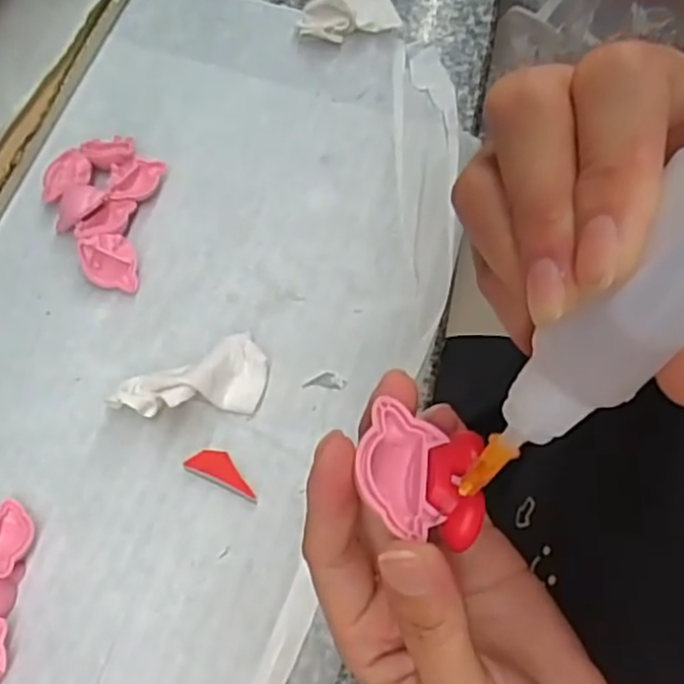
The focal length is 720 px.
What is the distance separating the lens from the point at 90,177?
1.363 ft

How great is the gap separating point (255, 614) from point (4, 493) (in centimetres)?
13.6

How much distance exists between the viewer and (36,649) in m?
0.320

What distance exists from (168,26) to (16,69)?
0.115 meters

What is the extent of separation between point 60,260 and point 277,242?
0.122m

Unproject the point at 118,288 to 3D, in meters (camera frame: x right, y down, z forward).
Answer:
(-0.123, -0.030, 0.396)

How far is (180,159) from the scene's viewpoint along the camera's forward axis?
1.454 ft

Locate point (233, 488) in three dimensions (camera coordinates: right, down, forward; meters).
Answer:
(-0.053, 0.071, 0.351)

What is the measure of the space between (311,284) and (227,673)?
203 millimetres

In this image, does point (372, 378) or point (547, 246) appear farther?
point (372, 378)

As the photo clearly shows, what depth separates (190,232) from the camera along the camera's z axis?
419mm

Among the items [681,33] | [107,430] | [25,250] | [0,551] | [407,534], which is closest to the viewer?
[407,534]

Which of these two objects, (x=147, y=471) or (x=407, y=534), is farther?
(x=147, y=471)

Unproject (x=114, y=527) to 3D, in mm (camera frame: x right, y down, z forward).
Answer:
(-108, 89, 344)

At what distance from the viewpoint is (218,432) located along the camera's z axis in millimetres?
368

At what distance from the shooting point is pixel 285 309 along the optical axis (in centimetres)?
39.9

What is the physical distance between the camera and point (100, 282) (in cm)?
39.6

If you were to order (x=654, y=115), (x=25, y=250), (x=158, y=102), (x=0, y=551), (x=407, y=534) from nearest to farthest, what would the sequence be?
(x=654, y=115)
(x=407, y=534)
(x=0, y=551)
(x=25, y=250)
(x=158, y=102)

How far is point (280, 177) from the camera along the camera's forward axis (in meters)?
0.443

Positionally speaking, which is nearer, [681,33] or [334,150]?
[334,150]

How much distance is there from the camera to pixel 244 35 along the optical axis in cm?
49.3

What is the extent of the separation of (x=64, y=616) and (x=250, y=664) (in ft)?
0.287

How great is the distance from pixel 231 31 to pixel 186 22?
3.3 centimetres
